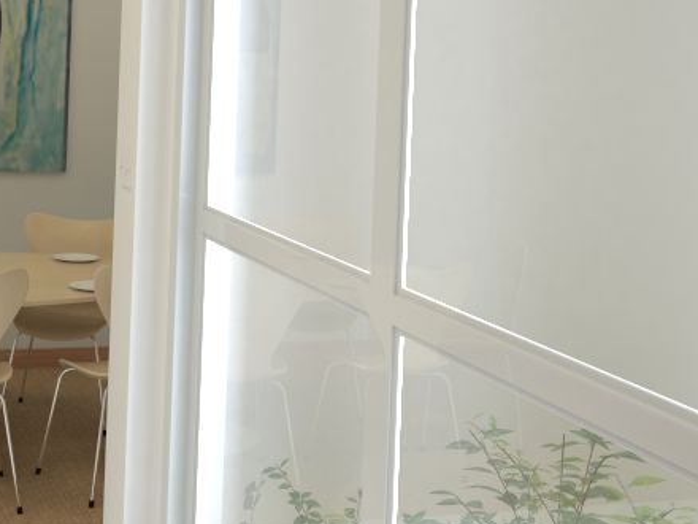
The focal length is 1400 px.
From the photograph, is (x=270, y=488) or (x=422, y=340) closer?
(x=422, y=340)

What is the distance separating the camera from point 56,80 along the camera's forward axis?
717cm

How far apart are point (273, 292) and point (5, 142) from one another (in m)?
3.91

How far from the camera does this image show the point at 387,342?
296 cm

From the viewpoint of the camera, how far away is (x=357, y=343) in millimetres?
3130

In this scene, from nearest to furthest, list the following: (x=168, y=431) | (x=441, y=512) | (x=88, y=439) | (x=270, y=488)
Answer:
(x=441, y=512) < (x=270, y=488) < (x=168, y=431) < (x=88, y=439)

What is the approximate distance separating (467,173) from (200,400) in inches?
69.2

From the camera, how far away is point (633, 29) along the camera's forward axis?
215 centimetres

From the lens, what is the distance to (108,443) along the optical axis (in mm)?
4572

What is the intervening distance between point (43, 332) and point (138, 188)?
7.19 feet

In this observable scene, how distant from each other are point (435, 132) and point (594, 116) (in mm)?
542

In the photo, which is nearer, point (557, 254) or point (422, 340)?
point (557, 254)

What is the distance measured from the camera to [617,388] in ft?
7.32

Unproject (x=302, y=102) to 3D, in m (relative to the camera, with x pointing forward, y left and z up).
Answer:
(3.39, 0.11, 0.38)

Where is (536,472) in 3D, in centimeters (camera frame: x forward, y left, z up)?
(247, -30, -34)

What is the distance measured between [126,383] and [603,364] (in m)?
2.36

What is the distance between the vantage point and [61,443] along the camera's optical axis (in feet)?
20.1

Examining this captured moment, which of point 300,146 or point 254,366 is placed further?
point 254,366

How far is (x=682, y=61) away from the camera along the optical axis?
205 cm

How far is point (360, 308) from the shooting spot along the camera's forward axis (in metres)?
3.08

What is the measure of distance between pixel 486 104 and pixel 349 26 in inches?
25.4

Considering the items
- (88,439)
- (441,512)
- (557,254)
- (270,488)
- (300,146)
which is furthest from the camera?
(88,439)

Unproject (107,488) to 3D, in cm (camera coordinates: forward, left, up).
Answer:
(459, 78, -72)
